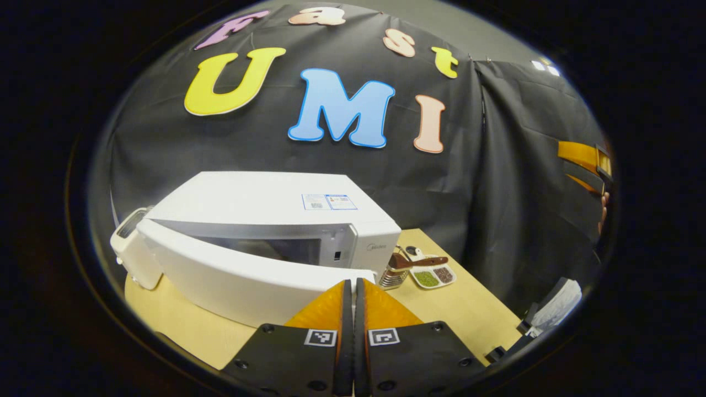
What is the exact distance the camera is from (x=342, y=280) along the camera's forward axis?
0.15 meters

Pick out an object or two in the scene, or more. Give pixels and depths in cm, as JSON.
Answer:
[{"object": "wooden table", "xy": [458, 309], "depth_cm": 36.0}, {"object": "door", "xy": [237, 278], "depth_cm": 12.3}]

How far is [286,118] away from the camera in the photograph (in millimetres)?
483

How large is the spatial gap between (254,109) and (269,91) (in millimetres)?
86

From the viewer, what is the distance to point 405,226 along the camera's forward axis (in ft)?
2.65

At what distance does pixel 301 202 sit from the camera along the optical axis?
0.29 m

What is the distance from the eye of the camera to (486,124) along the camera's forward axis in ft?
2.18

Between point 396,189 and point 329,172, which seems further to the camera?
point 396,189

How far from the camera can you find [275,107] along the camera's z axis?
0.45m

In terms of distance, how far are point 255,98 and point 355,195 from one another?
0.48 meters

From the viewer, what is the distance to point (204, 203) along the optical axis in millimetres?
215

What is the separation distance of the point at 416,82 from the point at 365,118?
1.119 feet

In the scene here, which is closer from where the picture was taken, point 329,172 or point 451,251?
point 329,172

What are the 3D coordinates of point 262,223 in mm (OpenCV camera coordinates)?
(-119, 32, 210)

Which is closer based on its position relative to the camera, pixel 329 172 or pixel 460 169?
pixel 329 172

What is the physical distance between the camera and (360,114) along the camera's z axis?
1.852ft

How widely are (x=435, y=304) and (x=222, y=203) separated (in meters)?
0.58

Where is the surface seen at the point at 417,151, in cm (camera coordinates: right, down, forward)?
(27.9, -24.9, 69.5)
